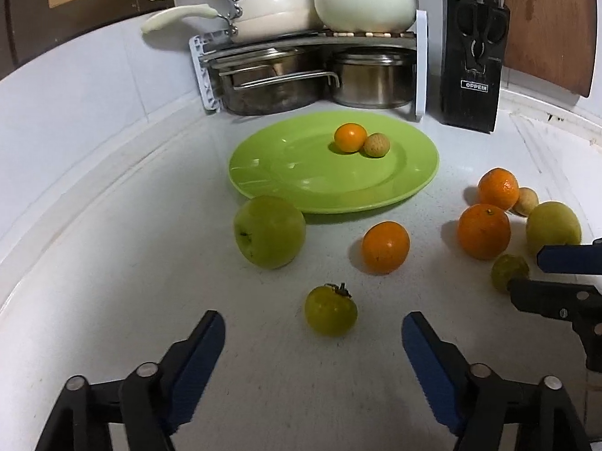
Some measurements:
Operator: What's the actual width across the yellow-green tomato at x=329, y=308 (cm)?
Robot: 2.8 centimetres
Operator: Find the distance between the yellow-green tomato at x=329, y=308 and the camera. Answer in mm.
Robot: 144 millimetres
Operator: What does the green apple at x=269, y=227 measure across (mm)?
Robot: 47 millimetres
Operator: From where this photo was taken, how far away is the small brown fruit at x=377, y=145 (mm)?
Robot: 273 millimetres
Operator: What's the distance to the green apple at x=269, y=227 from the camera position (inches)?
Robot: 6.7 inches
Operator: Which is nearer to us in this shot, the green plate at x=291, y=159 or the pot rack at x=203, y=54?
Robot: The green plate
